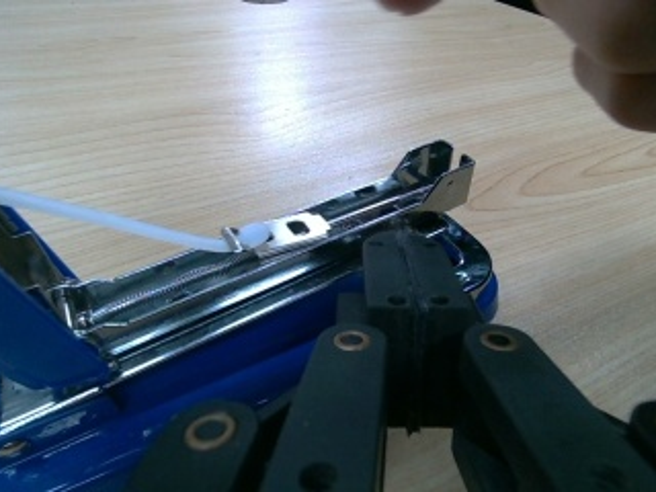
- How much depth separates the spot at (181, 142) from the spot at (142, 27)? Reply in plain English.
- by 14.5 centimetres
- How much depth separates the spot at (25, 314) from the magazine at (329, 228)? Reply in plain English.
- by 2.2 centimetres
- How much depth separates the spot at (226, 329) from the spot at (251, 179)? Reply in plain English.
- by 8.9 centimetres
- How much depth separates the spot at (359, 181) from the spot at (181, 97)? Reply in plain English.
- by 6.3 centimetres
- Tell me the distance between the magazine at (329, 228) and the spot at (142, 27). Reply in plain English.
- About 34.2 centimetres.
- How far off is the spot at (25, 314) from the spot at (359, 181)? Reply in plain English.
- It's about 13.5 centimetres.
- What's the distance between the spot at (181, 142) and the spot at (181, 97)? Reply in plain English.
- approx 5.5 centimetres
